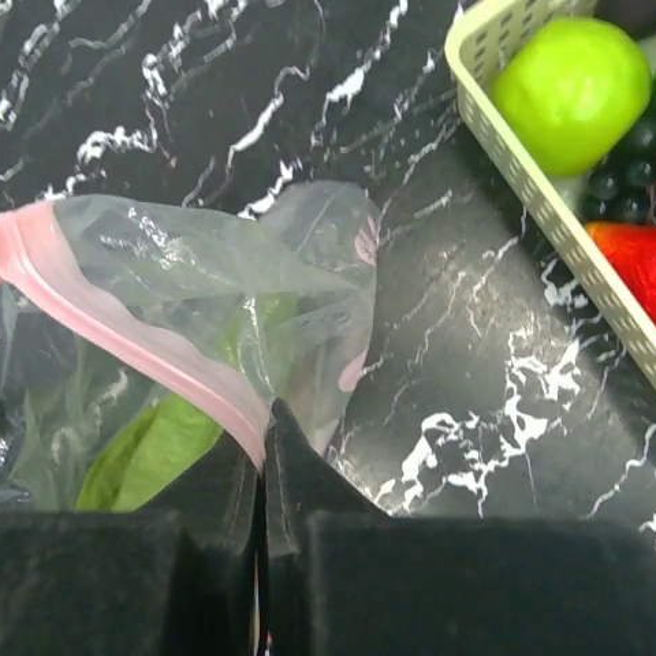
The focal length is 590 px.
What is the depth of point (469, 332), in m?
0.372
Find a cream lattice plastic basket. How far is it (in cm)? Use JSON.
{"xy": [547, 198], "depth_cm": 28.8}
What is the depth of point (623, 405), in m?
0.349
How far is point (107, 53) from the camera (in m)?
0.443
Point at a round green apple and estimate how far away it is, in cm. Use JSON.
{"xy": [571, 88], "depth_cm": 28.7}
